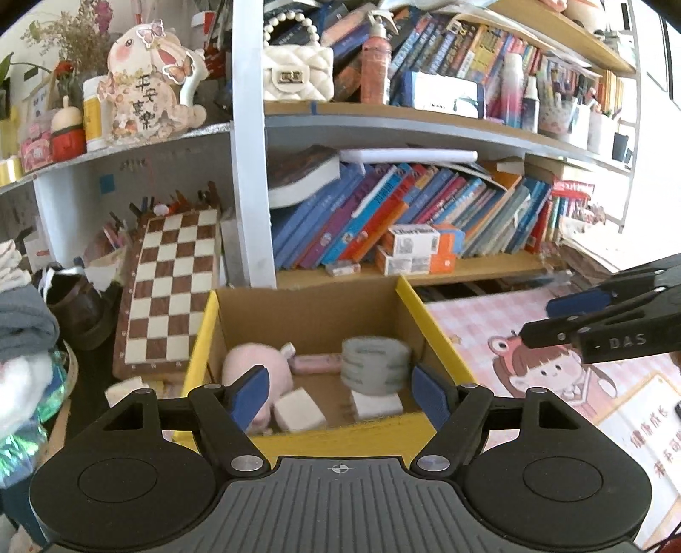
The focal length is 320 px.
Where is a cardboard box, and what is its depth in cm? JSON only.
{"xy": [403, 240], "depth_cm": 52.1}
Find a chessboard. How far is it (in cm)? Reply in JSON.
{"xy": [171, 279], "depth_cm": 40.0}
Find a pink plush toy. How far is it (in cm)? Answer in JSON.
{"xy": [244, 356], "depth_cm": 32.1}
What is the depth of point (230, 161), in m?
0.627
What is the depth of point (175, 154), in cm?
58.8
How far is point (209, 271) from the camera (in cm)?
41.3
